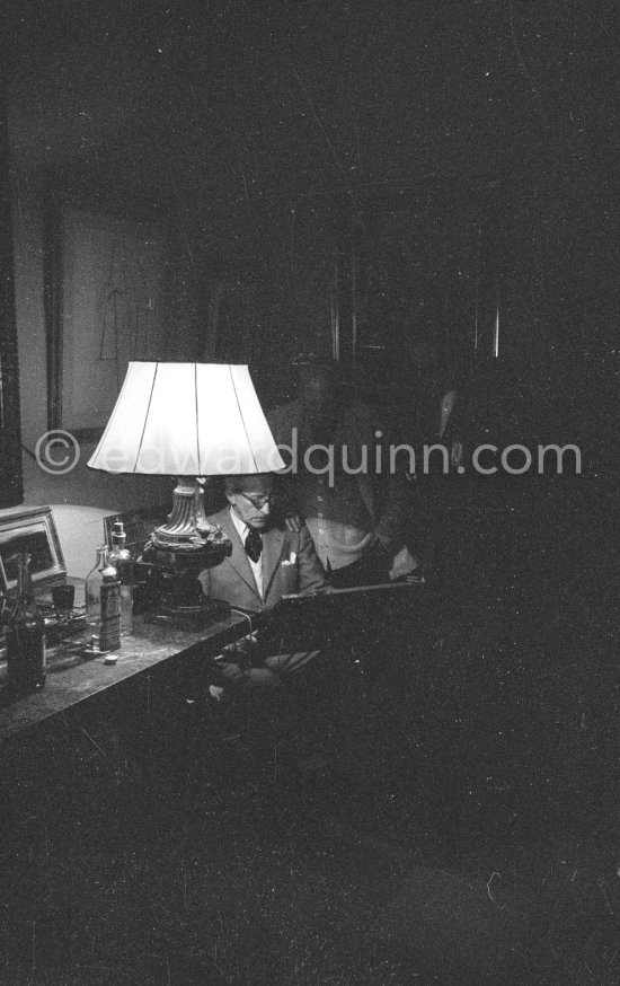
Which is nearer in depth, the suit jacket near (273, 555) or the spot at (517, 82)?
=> spot at (517, 82)
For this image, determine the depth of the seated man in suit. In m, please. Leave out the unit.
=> 4.00
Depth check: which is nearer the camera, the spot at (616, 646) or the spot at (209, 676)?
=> spot at (616, 646)
